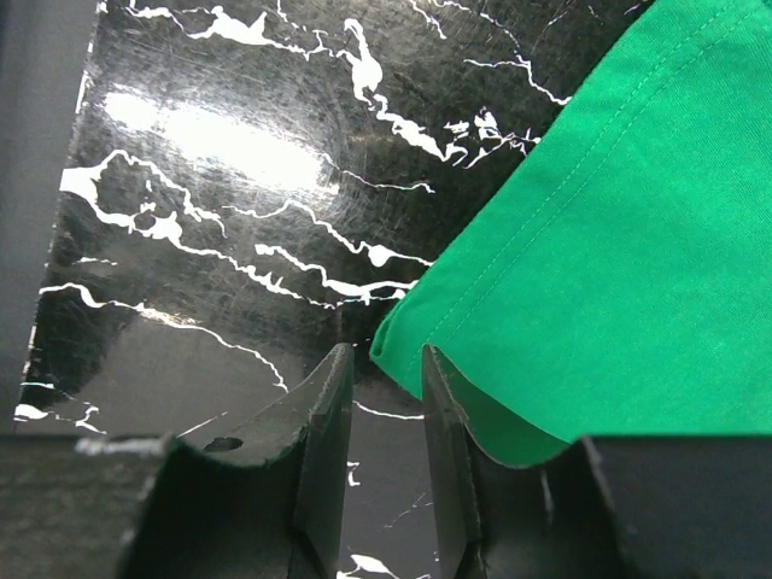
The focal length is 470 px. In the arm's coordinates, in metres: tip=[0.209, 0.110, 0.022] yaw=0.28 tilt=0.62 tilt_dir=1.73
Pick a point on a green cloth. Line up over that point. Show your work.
Green cloth: at (601, 298)
Where the gripper would land: (382, 339)
Error right in the image ≈ 0.077 m
Error up in the image ≈ 0.012 m
Image right, in the arm's axes = (cos(yaw), sin(yaw)) = (cos(0.28), sin(0.28)) = (0.961, 0.276)
Image up, in the arm's axes = (-sin(yaw), cos(yaw)) = (-0.276, 0.961)
Move = error right · image right + error up · image up = 0.077 · (0.961, 0.276) + 0.012 · (-0.276, 0.961) = (0.071, 0.033) m
Goal = tip + move = (0.209, 0.110) + (0.071, 0.033) = (0.280, 0.143) m
Length of the move = √(0.071² + 0.033²) = 0.078 m
Lined up to begin with (within 0.02 m)? 0.078 ≥ 0.02, so no
